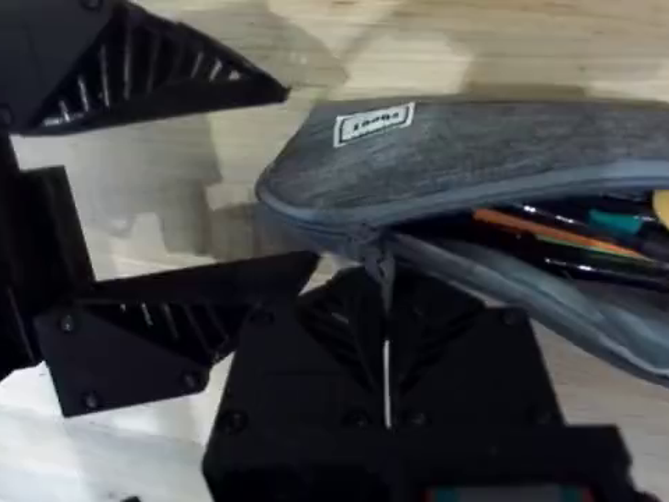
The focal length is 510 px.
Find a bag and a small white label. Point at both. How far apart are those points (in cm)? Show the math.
Bag: at (390, 162), depth ≈ 20.5 cm
Small white label: at (363, 124), depth ≈ 22.4 cm
Offset in the image plane ≈ 2.3 cm
Depth offset = 22.4 − 20.5 = 1.9 cm
Total distance = √(offset in the image plane² + depth offset²) = √(2.3² + 1.9²) = 3.0 cm
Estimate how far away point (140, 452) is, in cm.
36.0
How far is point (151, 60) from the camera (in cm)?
16.8
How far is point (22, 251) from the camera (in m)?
0.173
